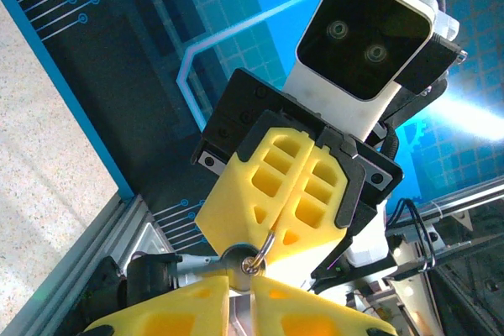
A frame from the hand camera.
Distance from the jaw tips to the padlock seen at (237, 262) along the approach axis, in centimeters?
1.2

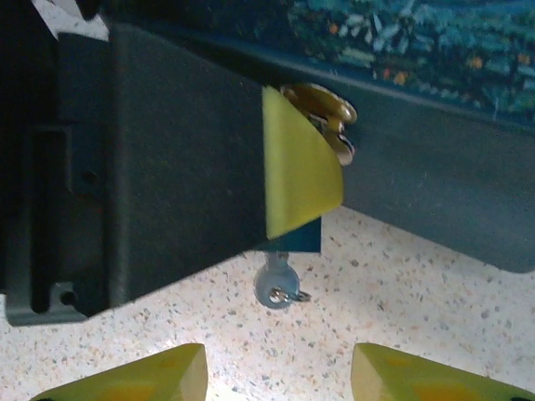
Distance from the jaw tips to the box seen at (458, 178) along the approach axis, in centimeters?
3.3

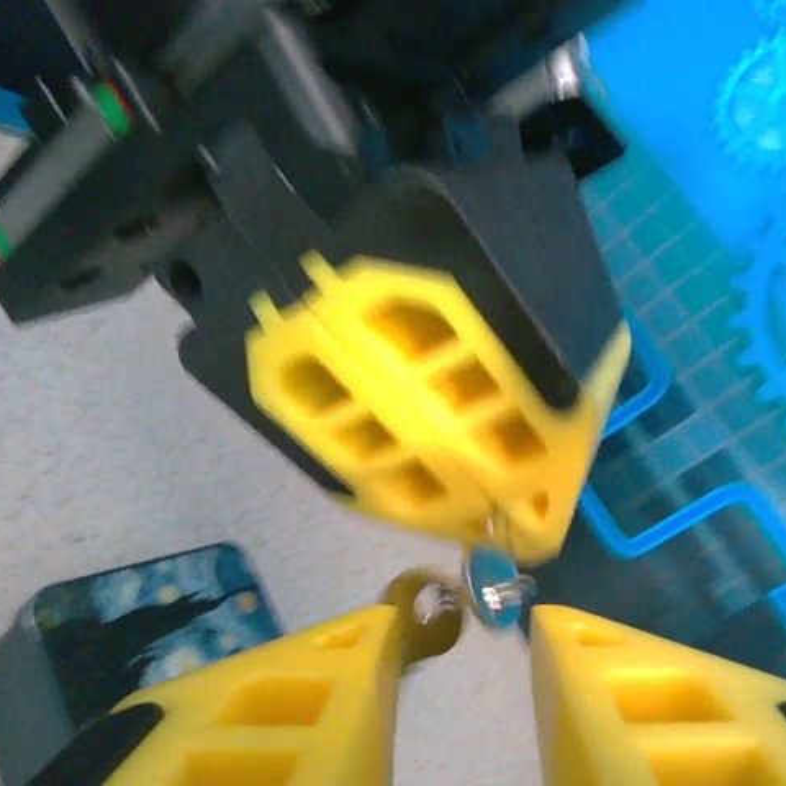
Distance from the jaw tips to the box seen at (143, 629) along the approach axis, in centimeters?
16.5

